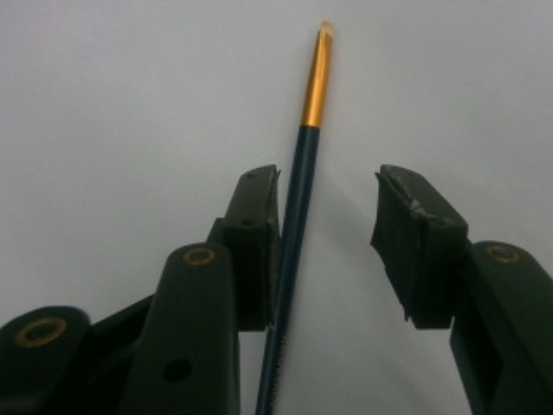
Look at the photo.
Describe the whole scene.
A thin paintbrush with a dark blue handle and a gold-coloured metal end lies on a plain, pale grey surface. The two dark jaws of a gripper reach in from the bottom of the photo, open on either side of the brush. Nothing else is on the surface.
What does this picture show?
It shows an open dark gripper over a slim, dark-handled paintbrush on a plain pale surface.
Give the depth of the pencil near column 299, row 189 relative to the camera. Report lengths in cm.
12.9
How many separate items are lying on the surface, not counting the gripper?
Just one
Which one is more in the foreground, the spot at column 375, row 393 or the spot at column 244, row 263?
spot at column 244, row 263
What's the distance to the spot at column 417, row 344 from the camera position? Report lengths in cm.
12.4
